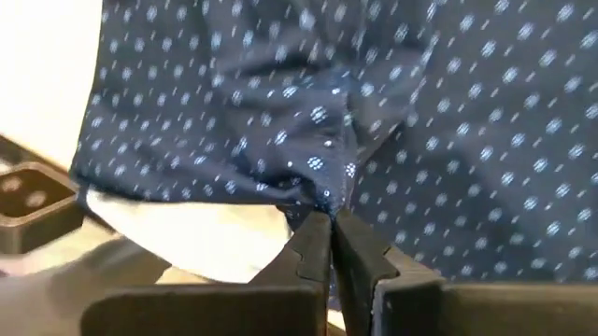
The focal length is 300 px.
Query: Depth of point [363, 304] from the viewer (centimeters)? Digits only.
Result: 6.8
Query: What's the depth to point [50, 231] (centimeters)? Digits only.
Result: 17.8
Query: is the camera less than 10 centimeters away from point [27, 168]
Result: nope
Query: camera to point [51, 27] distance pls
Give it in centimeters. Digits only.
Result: 18.0
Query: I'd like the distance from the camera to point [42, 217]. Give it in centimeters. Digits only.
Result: 17.0
